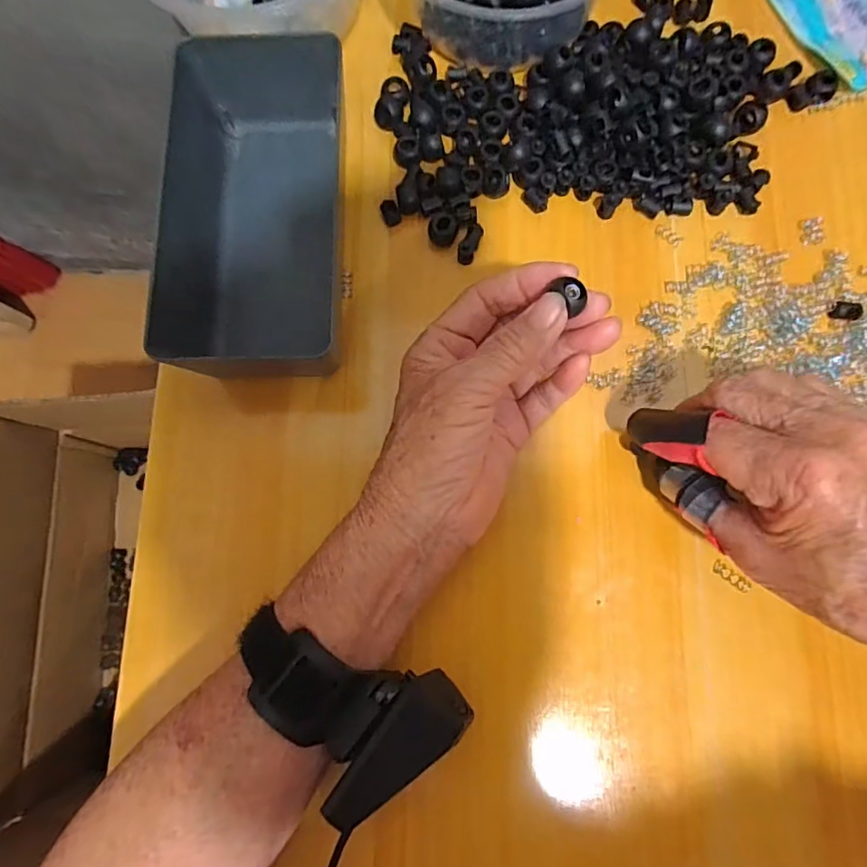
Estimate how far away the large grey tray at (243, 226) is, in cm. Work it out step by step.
Edge pixels: (241, 36), (241, 377)
Actual span: about 18.9 cm
Span in pixels = 377 - 36 = 341 px
Focal length: about 520 px
Depth = focal length * actual span / span in pixels = 520 * 18.9 / 341 = 28.8 cm
